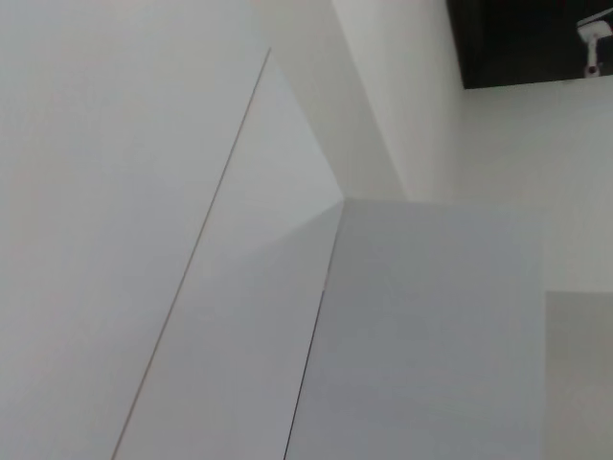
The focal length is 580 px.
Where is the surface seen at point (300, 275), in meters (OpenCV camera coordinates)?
(0.000, 0.074, 0.996)

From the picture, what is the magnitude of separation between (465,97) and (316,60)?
5.214ft

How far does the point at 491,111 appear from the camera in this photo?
7.922 feet

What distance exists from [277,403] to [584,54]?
2.032 metres

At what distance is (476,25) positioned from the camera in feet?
7.762

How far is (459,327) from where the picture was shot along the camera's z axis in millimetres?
981

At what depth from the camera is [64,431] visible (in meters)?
0.521

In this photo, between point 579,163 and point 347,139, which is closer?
point 347,139

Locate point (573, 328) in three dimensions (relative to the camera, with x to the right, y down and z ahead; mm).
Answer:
(820, 288, 1770)

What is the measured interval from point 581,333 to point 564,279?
197 mm

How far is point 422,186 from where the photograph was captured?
186.7 cm

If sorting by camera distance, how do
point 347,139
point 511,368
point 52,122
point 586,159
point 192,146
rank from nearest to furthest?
point 52,122
point 192,146
point 511,368
point 347,139
point 586,159

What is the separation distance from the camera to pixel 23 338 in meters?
0.485

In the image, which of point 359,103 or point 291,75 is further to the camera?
point 359,103

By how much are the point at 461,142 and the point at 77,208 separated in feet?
6.738

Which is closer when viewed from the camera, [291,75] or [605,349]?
[291,75]

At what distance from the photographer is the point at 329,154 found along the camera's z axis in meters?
1.158

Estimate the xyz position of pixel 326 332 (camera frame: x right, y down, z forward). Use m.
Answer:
(0.046, 0.177, 1.034)

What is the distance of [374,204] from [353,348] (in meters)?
0.313

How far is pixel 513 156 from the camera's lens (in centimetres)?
224.2

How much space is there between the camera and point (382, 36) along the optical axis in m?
1.530

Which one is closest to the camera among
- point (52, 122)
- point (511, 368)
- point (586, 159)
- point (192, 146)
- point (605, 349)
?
point (52, 122)

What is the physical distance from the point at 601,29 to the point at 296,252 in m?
1.866
